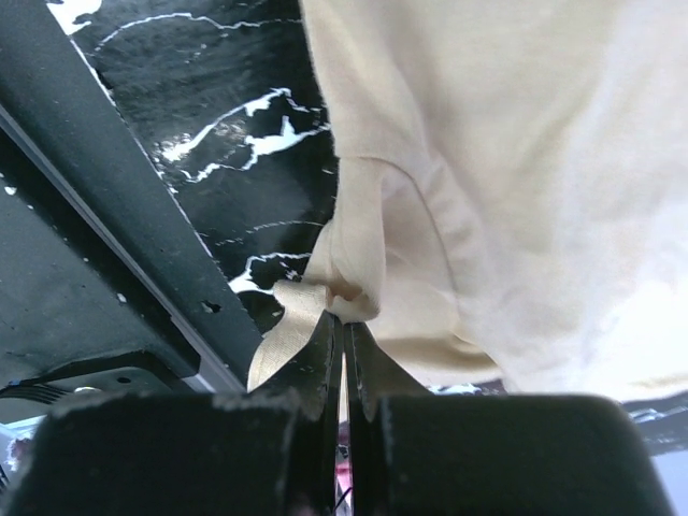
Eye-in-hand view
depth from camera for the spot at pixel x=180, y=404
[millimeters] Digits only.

34

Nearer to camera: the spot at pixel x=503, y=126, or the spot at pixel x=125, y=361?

spot at pixel x=503, y=126

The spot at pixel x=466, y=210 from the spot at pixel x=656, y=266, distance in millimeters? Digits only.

105

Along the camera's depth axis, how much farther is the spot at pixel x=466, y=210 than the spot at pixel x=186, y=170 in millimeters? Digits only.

22

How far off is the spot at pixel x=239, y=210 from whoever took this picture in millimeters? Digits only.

148

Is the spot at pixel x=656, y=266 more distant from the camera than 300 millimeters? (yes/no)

No.

